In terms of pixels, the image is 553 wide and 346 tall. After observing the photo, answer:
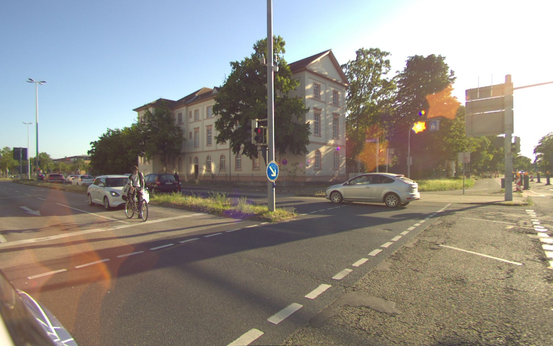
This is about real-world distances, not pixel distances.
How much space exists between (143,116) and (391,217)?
165 feet

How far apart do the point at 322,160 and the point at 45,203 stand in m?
26.1

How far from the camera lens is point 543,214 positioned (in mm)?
9590

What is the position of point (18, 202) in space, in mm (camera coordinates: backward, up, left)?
(-16647, -1739, 14709)

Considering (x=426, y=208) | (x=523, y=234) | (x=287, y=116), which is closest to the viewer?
(x=523, y=234)

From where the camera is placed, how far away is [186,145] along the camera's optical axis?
48.3 metres

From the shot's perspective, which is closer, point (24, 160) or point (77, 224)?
point (77, 224)

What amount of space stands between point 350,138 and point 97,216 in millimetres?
36380

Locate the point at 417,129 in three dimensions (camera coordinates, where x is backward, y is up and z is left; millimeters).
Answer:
(-36521, 5251, -18474)

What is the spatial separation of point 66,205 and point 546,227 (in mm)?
18730

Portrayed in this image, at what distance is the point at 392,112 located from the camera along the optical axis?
4228cm

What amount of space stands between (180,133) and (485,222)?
43108 mm

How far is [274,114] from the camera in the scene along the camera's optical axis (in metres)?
25.9

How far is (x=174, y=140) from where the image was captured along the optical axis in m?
45.7

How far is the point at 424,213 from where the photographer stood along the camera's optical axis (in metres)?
10.1

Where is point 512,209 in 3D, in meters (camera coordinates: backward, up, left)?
(-11.07, -1.38, -9.24)

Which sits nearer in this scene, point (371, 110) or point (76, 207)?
point (76, 207)

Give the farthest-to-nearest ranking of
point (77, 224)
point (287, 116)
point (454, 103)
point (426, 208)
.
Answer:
point (454, 103)
point (287, 116)
point (426, 208)
point (77, 224)

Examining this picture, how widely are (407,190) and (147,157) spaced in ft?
126

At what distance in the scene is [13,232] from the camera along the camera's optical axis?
770 cm

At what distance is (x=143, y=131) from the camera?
44.2m

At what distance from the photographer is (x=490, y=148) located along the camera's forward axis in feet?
197

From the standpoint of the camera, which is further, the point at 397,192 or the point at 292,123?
the point at 292,123
